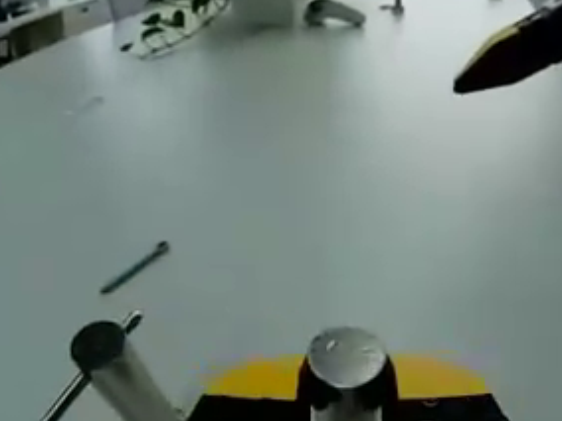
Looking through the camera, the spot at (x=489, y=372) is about 6 in away.
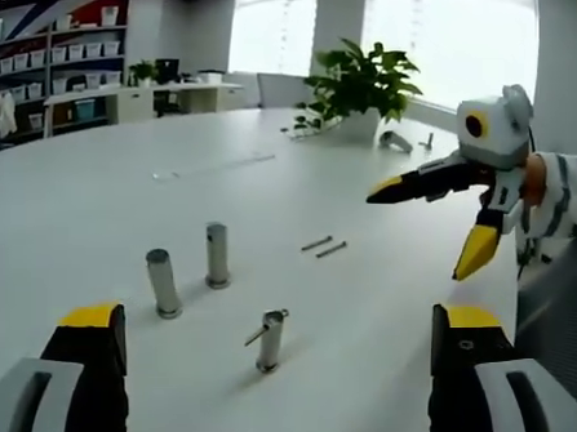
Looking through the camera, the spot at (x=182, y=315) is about 9 in away.
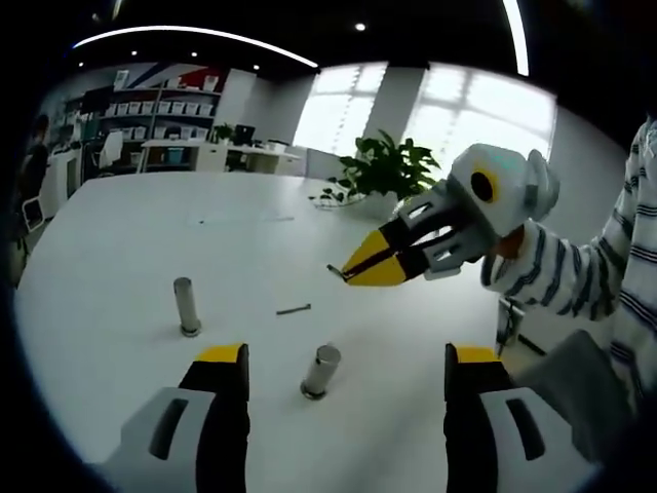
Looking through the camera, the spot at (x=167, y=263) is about 10 in away.
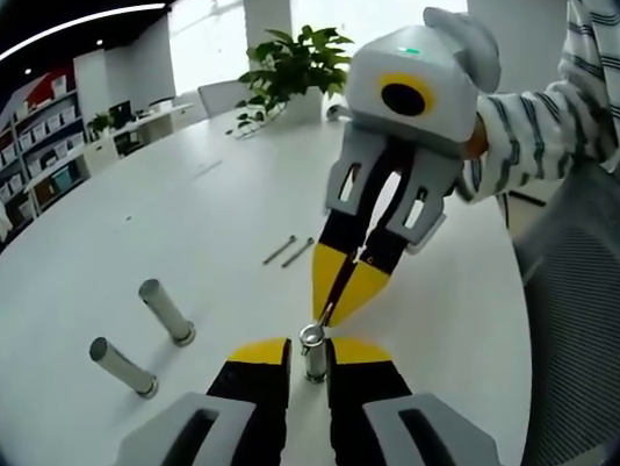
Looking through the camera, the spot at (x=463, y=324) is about 7 in away.
